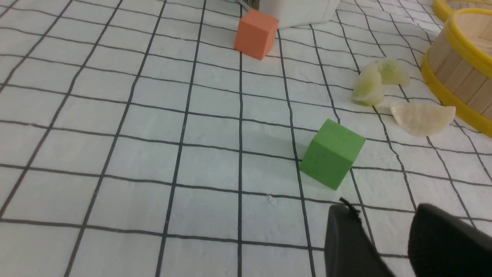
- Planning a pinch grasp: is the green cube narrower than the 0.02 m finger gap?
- no
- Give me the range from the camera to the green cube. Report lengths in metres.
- about 0.261 m
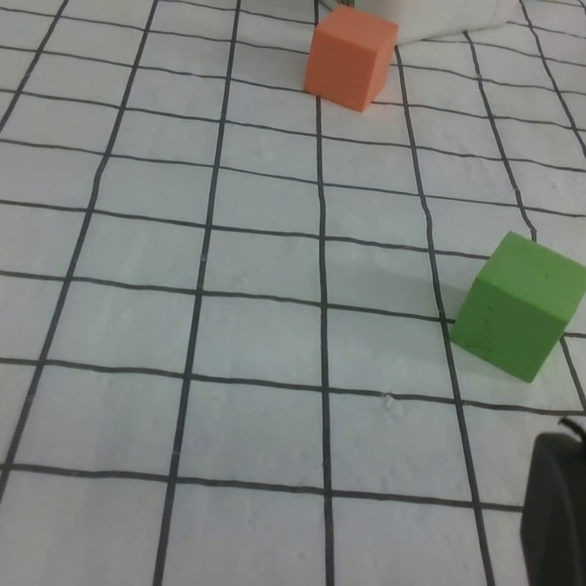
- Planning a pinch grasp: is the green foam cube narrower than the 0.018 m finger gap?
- no
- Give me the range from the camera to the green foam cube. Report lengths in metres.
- about 0.256 m
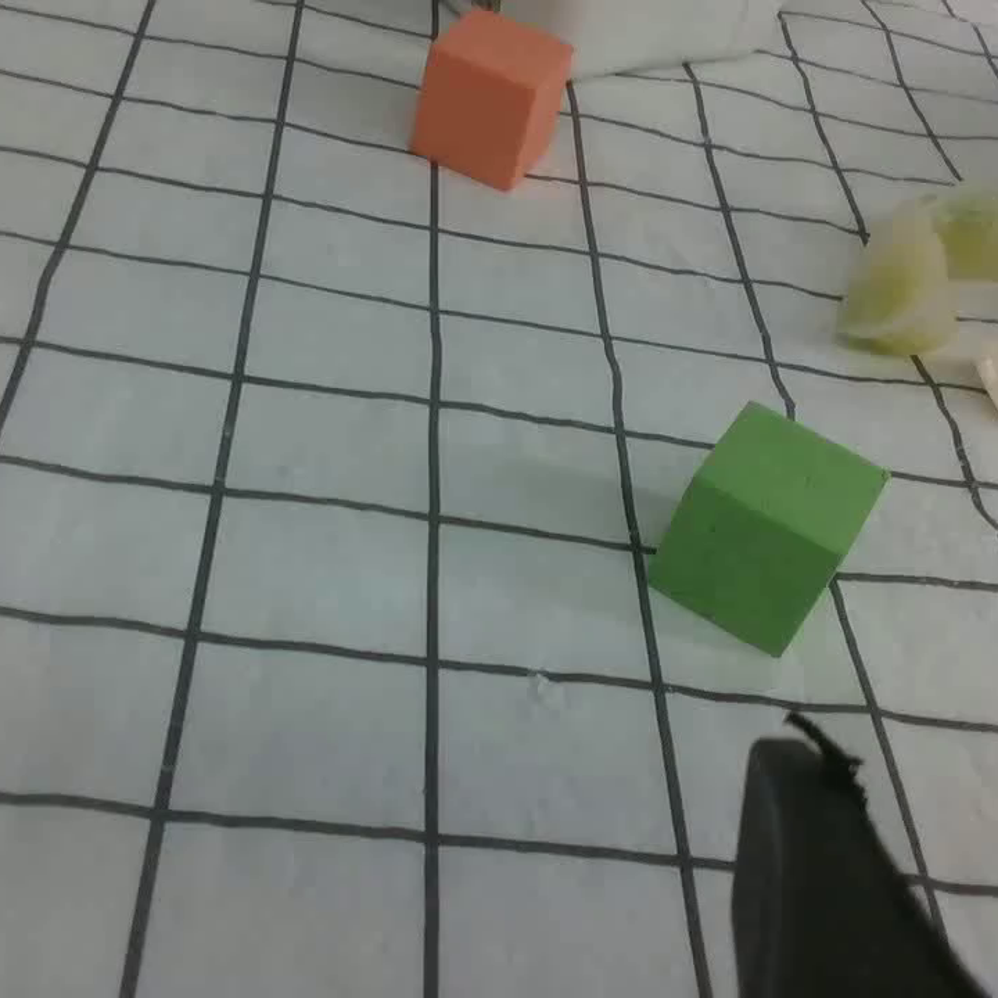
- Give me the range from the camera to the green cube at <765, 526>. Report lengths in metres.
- about 0.258 m
